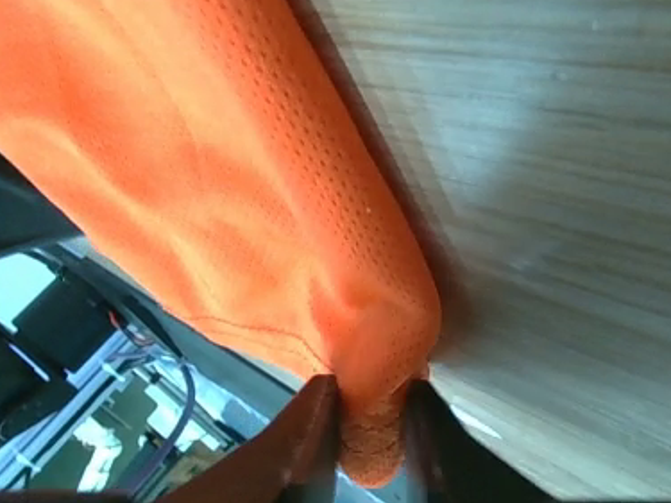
pixel column 500, row 475 compared to the orange cloth at column 163, row 88, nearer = pixel column 500, row 475
pixel column 467, row 104 compared to pixel column 145, row 9, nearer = pixel column 467, row 104
pixel column 550, row 219 compared to pixel column 47, row 52, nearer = pixel column 550, row 219
pixel column 0, row 351 compared to pixel column 446, row 256, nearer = pixel column 446, row 256
